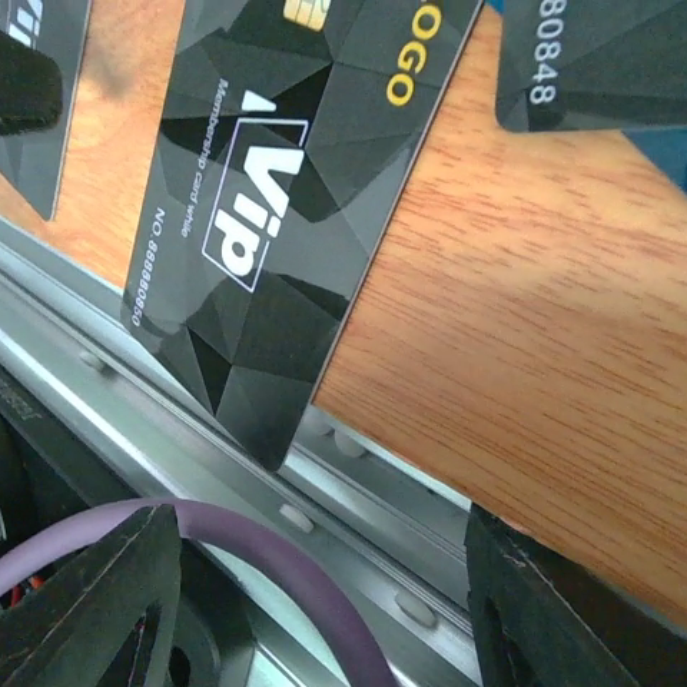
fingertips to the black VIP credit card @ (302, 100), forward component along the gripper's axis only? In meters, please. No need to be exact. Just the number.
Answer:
0.02
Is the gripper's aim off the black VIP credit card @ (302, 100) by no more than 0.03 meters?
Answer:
Nope
